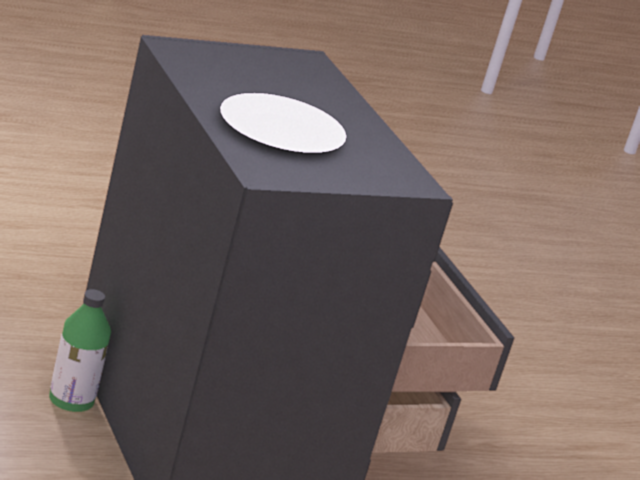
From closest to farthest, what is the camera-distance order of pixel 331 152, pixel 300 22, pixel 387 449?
pixel 331 152, pixel 387 449, pixel 300 22

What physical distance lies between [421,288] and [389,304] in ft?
0.158

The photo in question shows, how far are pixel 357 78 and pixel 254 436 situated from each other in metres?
1.848

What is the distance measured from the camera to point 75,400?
8.244 ft

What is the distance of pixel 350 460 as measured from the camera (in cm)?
238.6

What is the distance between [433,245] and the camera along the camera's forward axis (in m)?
2.243

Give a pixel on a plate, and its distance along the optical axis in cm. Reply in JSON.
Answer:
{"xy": [283, 122], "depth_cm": 229.0}

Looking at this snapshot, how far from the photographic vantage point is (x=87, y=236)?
9.869 feet

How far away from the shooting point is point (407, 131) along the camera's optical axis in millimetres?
3809

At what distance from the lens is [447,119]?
393.3 cm

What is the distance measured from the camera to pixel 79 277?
9.431 ft

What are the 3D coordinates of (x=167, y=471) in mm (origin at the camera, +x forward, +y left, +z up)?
(2295, 205, -311)

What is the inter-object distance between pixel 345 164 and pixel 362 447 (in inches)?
16.48

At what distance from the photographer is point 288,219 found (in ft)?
7.003

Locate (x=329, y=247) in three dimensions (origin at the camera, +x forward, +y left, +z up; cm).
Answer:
(218.1, -1.2, -1.0)

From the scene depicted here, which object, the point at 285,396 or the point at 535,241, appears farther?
the point at 535,241

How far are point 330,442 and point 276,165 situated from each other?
0.423 metres

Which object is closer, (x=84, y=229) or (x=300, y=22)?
(x=84, y=229)
